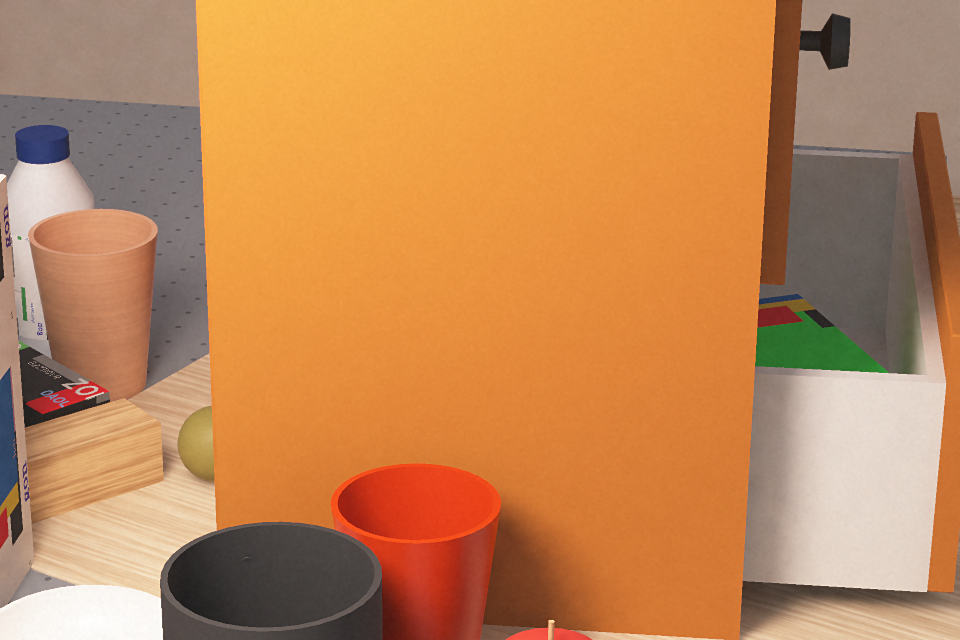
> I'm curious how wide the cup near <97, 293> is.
0.06 metres.
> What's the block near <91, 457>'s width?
0.05 metres.
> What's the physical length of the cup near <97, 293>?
0.10 metres.
